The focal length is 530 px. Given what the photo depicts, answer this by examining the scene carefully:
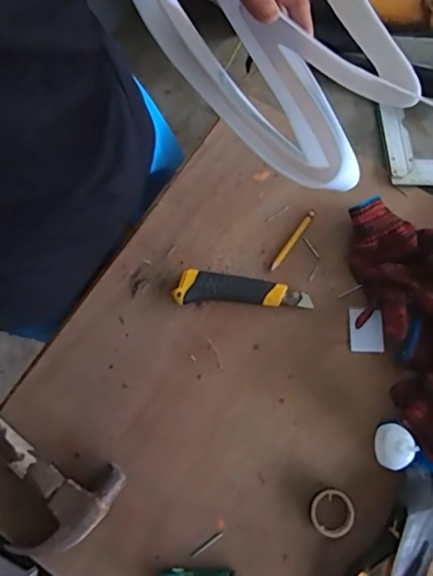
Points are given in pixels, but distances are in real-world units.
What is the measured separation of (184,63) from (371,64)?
0.17 meters

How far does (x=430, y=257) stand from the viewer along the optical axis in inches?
24.66

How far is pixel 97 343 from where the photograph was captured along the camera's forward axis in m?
0.64

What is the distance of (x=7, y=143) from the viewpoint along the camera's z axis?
14.13 inches

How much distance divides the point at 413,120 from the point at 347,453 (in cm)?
44.9

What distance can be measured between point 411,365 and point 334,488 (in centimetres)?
15.9

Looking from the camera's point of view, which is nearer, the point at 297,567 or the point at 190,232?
the point at 297,567

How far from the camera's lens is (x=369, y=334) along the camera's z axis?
0.63 m

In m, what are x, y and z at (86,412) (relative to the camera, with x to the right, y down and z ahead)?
(-0.145, 0.138, 0.627)

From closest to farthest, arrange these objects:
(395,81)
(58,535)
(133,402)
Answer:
(395,81) → (58,535) → (133,402)

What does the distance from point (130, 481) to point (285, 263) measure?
302 millimetres

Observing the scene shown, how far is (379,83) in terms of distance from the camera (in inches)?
15.85

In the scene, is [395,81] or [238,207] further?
[238,207]

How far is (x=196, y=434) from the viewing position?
619 millimetres

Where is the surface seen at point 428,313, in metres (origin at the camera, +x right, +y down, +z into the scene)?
(0.242, 0.028, 0.602)

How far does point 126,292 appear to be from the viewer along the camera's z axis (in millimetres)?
657

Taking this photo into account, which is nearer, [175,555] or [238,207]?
[175,555]

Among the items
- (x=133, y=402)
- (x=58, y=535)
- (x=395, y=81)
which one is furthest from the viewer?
(x=133, y=402)

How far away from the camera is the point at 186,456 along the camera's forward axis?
61.4cm

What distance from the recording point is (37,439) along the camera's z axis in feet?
2.01

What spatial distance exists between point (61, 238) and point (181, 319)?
0.604ft

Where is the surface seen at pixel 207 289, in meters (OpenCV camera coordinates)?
(-0.010, 0.000, 0.636)

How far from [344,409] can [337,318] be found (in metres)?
0.10
